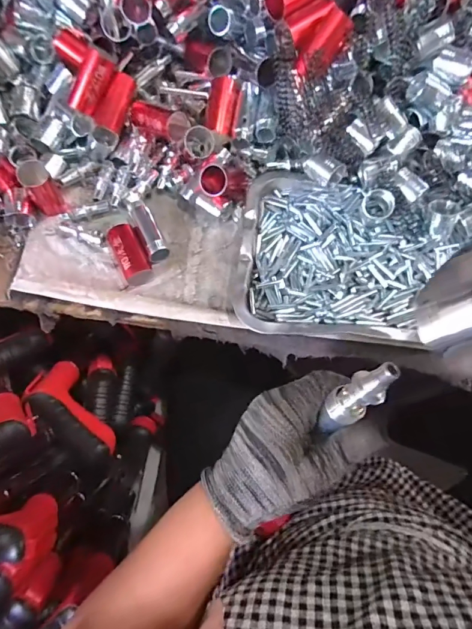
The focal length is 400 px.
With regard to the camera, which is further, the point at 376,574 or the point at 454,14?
the point at 454,14

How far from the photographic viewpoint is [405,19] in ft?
1.29

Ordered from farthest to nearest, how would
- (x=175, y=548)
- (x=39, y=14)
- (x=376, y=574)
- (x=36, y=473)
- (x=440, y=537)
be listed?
(x=36, y=473), (x=39, y=14), (x=440, y=537), (x=175, y=548), (x=376, y=574)

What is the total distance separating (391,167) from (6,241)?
1.352ft

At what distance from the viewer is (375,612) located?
0.727 ft

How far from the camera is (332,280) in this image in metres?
0.39

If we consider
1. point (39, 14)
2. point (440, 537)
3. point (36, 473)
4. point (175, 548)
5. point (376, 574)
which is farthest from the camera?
point (36, 473)

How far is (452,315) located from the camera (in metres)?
0.20

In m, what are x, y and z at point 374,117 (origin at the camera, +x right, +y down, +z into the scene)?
(0.140, -0.199, 0.399)

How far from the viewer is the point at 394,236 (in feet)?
1.32

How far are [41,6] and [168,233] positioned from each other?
0.916 ft

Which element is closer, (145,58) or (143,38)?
(143,38)

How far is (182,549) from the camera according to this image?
294 mm

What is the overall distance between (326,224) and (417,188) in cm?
9.4

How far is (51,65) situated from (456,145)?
445 millimetres

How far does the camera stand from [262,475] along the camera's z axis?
0.26 meters

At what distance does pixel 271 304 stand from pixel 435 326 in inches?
7.69

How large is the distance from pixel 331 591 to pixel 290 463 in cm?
8.1

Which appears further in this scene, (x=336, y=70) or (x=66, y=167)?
(x=66, y=167)

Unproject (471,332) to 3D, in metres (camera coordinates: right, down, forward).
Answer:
(0.119, 0.009, 0.199)

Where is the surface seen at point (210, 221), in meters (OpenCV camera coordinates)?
(-0.029, -0.105, 0.444)

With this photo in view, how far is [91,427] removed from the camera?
1.363 ft

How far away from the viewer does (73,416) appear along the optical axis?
16.33 inches
